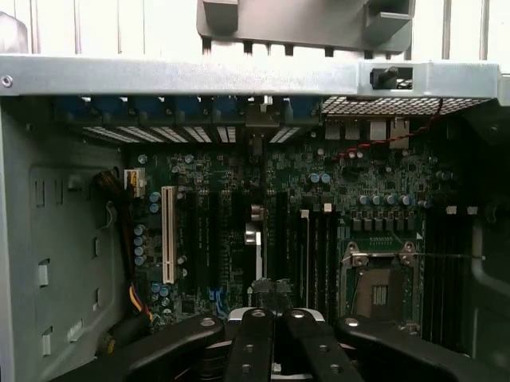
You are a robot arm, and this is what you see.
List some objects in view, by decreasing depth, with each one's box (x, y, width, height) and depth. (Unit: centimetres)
green motherboard: [128, 131, 326, 198], 28.7 cm
gray plastic bracket: [197, 0, 218, 53], 27.7 cm

